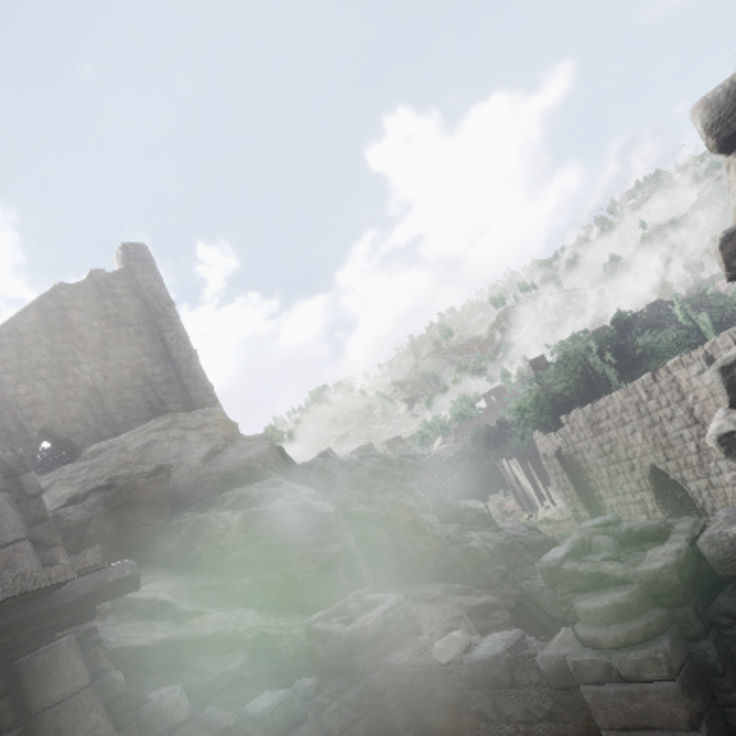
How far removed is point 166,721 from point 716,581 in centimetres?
658

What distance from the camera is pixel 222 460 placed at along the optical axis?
57.9ft

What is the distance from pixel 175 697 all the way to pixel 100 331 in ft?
66.4

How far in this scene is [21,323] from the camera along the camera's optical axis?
22.3 m

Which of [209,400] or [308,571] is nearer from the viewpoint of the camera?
[308,571]

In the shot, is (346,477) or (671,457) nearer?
(346,477)

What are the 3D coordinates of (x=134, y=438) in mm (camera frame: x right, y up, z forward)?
(-7471, -2301, 18541)

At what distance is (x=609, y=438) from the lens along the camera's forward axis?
23.0 meters

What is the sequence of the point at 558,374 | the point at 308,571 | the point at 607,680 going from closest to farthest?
the point at 607,680 < the point at 308,571 < the point at 558,374

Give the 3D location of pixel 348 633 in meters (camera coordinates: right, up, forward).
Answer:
(-0.32, -4.22, 9.05)

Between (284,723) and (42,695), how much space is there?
133 inches

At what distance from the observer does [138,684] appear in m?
9.78

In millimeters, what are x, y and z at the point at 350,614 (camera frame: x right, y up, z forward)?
(-332, -4398, 10185)

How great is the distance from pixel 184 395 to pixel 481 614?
15589 millimetres

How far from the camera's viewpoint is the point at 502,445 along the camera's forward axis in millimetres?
79148

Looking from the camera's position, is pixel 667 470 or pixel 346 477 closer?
pixel 346 477

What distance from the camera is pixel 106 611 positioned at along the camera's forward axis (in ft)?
35.0

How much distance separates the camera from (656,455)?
2102cm

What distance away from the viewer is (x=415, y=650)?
8.96 m

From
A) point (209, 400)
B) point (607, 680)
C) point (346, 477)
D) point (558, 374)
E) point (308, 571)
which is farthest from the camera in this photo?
point (558, 374)

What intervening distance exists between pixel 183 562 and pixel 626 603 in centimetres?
1111

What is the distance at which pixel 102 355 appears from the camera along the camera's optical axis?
24.1 metres

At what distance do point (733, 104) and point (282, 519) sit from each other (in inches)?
471
